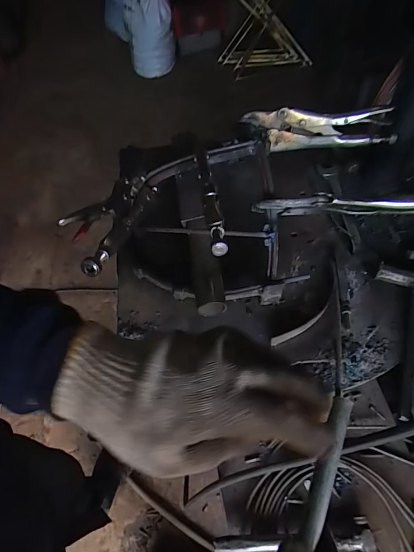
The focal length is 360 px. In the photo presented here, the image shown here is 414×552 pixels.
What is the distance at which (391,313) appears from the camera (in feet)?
1.408

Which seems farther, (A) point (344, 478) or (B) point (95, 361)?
(A) point (344, 478)

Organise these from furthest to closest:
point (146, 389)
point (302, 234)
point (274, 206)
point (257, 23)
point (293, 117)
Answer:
point (257, 23) > point (302, 234) > point (293, 117) > point (274, 206) > point (146, 389)

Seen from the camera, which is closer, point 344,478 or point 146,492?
point 344,478

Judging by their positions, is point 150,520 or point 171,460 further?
point 150,520

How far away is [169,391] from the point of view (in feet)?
0.727

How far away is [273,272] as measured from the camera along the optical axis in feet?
1.284

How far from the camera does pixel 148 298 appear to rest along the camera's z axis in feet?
1.426

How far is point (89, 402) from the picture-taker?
220 millimetres

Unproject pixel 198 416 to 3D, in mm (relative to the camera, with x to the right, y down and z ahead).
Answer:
(-5, 85, 217)

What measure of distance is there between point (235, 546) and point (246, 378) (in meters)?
0.433

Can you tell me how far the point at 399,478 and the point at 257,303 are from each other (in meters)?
0.419

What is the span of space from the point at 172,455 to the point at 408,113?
459 millimetres

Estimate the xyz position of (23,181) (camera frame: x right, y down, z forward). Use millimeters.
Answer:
(-893, -461, 1744)

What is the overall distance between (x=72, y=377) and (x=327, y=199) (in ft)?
0.889

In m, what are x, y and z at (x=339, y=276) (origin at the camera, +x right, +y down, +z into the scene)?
(0.159, 0.001, 0.429)

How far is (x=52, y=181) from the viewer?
1.786 m

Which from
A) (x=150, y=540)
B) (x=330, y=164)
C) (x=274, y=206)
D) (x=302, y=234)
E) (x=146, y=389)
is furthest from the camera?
(x=150, y=540)

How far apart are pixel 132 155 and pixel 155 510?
0.966 metres

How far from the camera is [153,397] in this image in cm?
21.9

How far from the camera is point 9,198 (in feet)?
5.586

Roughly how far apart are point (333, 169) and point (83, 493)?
0.995 meters

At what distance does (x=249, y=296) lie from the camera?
0.415 meters
